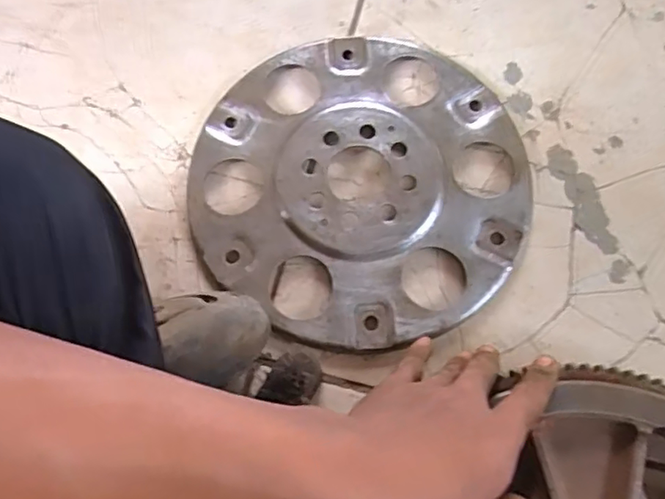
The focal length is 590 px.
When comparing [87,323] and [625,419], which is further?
[625,419]

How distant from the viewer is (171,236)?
1.526 ft

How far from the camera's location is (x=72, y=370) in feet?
0.755

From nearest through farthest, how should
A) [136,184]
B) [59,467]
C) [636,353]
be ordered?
1. [59,467]
2. [636,353]
3. [136,184]

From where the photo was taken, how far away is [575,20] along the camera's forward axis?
1.649ft

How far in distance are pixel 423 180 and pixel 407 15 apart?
0.536 ft

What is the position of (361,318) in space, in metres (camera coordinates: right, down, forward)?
(0.021, 0.050, 0.430)

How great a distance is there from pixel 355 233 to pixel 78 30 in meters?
0.318

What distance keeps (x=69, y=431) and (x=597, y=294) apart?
0.368m

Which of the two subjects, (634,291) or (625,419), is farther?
(634,291)

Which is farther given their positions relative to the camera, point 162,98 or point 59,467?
point 162,98

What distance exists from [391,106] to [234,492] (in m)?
0.334

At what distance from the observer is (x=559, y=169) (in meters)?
0.464

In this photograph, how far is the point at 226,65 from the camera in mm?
505

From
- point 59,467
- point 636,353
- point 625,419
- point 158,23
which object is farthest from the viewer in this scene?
point 158,23

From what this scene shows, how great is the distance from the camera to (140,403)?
22.9cm

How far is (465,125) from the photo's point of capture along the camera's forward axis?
472mm

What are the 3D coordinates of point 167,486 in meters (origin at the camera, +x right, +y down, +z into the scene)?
(-0.063, 0.090, 0.225)

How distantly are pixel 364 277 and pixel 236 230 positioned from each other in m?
0.105

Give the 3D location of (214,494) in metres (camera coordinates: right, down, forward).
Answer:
(-0.046, 0.096, 0.232)

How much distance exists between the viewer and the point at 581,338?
426 mm

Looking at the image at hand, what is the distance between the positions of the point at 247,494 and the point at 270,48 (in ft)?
1.271

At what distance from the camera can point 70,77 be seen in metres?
0.511
